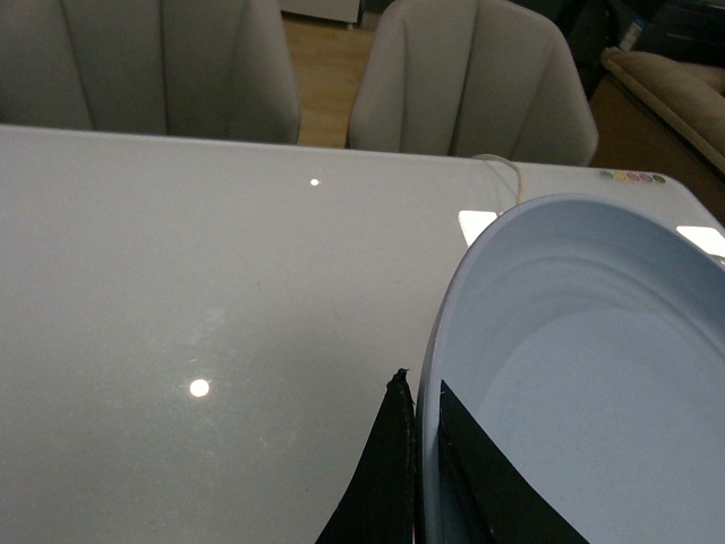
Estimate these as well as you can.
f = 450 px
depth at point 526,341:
143 millimeters
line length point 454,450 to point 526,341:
79 millimeters
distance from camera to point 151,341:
422 millimeters
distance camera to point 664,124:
1282 millimeters
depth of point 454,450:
74 millimeters
